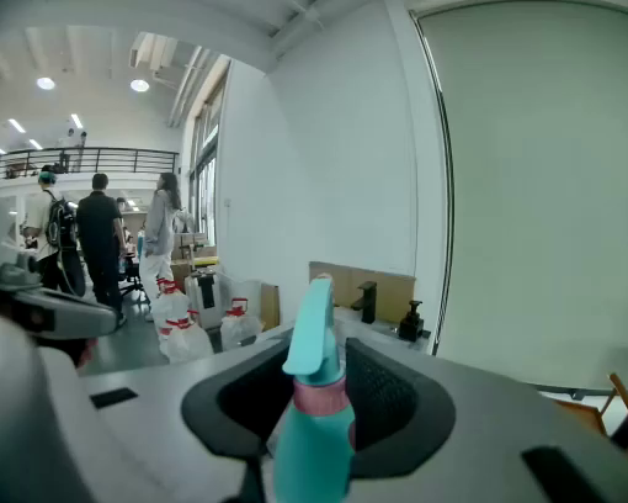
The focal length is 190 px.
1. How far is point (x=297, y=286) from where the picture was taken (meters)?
~1.201 m.
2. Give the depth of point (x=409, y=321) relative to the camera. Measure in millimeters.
~577 mm.
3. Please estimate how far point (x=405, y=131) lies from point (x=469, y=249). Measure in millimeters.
~559 mm.
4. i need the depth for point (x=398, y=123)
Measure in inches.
~26.4 in.
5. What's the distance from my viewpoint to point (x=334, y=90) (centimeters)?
~86.8 cm.
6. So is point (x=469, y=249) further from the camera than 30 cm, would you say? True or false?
True.
